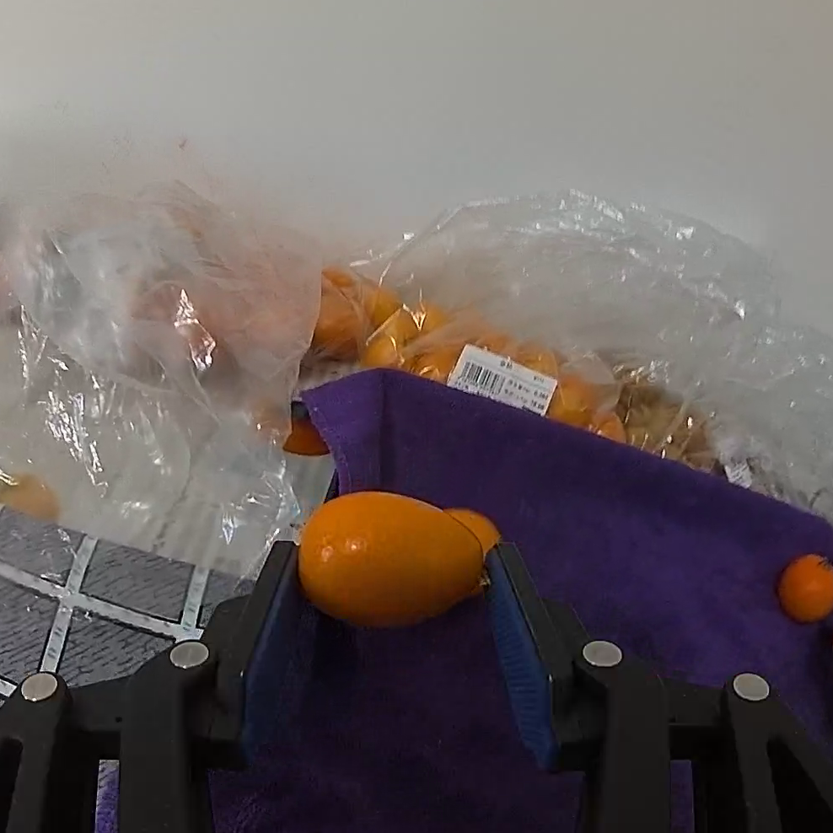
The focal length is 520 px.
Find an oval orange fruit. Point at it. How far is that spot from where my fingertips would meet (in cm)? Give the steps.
Where the fingertips would meet: pixel (393, 558), depth ~ 13.1 cm
Oval orange fruit: pixel (381, 559), depth ~ 10.1 cm
Forward = object depth - fingertip depth = 10.1 - 13.1 = -3.0 cm
Right of the fingertips ~ -0.2 cm
Down from the fingertips ~ -0.8 cm
Total distance = sqrt(forward**2 + right**2 + down**2) = sqrt((-3.0)**2 + (-0.2)**2 + (-0.8)**2) = 3.1 cm
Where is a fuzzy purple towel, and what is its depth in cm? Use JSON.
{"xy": [395, 803], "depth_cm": 12.1}
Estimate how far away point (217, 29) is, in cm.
25.8
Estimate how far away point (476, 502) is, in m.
0.235
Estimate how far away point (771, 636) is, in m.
0.209
